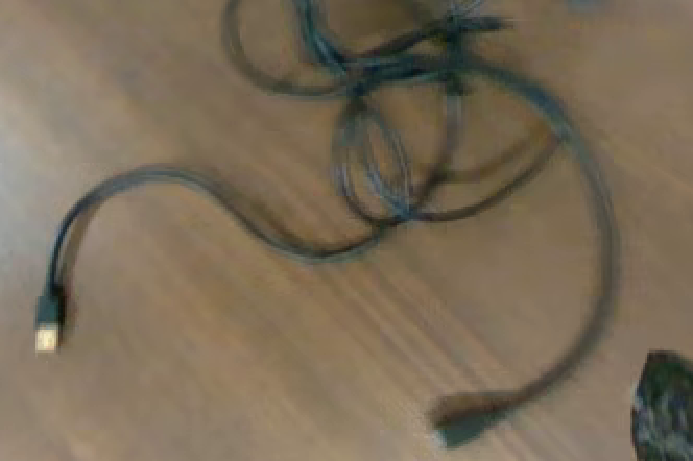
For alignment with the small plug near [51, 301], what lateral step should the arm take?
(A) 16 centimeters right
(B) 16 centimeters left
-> B
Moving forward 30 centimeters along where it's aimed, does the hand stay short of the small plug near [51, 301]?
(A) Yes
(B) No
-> B
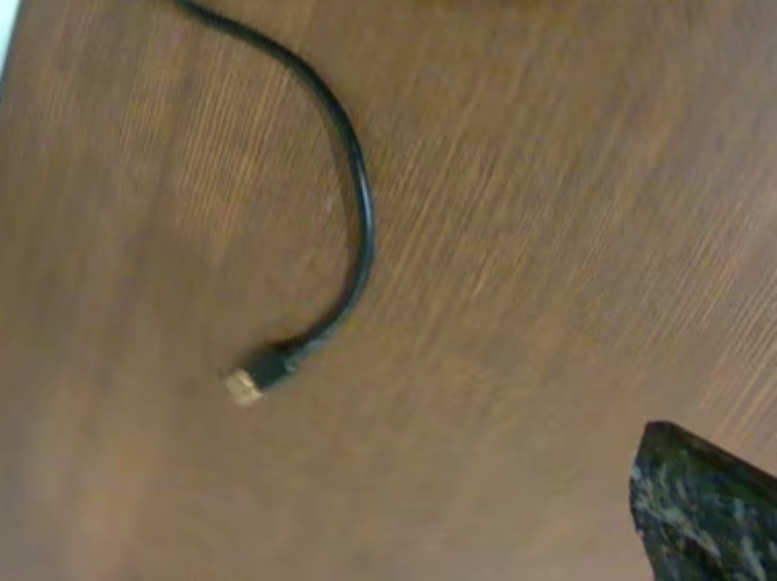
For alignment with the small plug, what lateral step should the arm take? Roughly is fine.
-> 2 centimeters left.
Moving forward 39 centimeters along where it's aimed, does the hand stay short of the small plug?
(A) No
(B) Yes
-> A
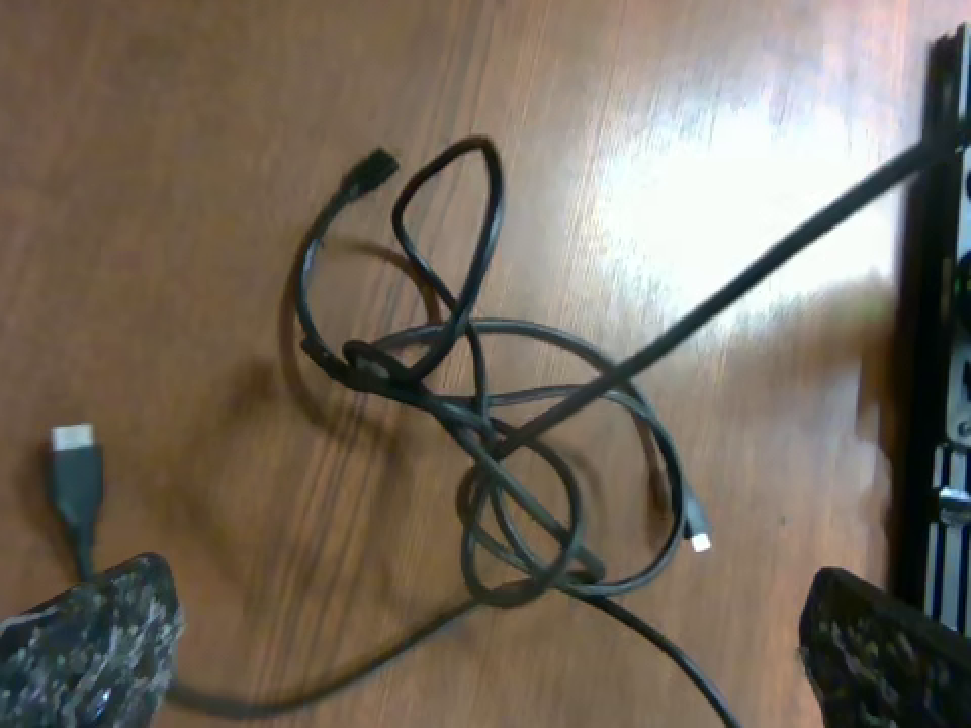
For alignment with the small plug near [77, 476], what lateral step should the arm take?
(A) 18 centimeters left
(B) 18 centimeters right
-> A
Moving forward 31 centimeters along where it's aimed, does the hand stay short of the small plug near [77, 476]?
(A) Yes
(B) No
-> B
